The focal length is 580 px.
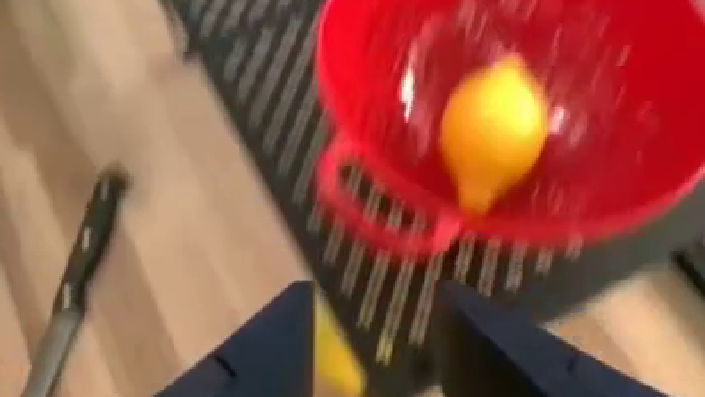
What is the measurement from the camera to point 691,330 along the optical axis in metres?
0.380

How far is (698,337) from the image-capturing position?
37.8 centimetres

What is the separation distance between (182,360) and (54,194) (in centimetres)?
16.0

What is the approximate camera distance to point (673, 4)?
239 millimetres

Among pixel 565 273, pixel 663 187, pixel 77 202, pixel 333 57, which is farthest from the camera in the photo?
pixel 77 202

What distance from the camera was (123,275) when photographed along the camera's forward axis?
38.9 centimetres

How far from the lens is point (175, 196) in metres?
0.414

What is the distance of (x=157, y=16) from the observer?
48.4 cm

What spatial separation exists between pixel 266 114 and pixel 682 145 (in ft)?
0.596

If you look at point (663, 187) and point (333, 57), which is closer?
point (663, 187)

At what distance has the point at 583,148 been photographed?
9.51 inches

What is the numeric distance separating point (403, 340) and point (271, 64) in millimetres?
157

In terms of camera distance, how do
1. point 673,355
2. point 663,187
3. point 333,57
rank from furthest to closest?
point 673,355 > point 333,57 > point 663,187

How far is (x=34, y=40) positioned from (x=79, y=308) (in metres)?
0.244

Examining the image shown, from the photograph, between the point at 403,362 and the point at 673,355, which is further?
the point at 673,355

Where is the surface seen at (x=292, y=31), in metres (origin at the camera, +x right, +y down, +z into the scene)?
(-0.033, -0.091, 0.314)

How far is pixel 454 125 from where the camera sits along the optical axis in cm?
23.4

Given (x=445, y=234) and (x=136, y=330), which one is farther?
(x=136, y=330)

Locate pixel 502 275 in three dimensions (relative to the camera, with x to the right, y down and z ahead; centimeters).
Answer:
(6.5, 3.3, 25.2)

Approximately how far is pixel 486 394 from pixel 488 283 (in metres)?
0.176

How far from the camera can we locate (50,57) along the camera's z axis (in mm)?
464

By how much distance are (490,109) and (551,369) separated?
0.170m

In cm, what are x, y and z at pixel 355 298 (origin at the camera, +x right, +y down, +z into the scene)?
(0.1, 4.2, 24.7)
